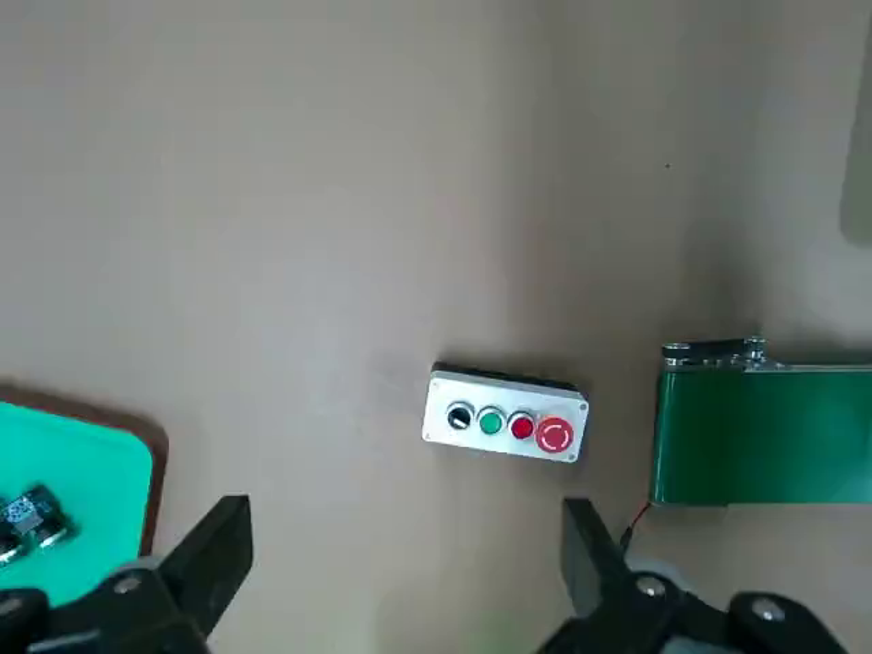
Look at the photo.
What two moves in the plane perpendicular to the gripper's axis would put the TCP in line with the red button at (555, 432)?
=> 12 cm to the right, 10 cm down
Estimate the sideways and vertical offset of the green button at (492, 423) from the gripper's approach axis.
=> 6 cm to the right, 9 cm down
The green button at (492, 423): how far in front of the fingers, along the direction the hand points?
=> 39 cm
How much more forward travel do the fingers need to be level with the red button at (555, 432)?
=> 38 cm
